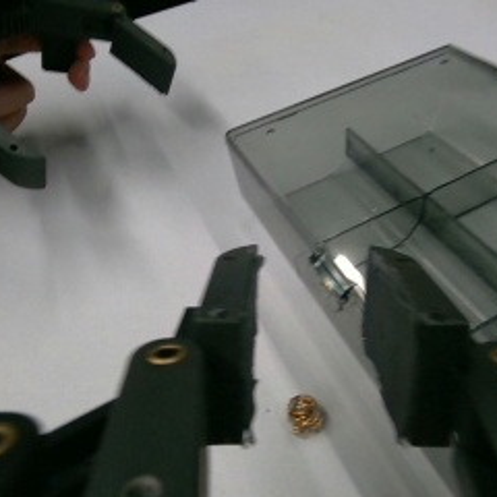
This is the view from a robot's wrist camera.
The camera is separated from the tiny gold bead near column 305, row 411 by 0.15 meters.
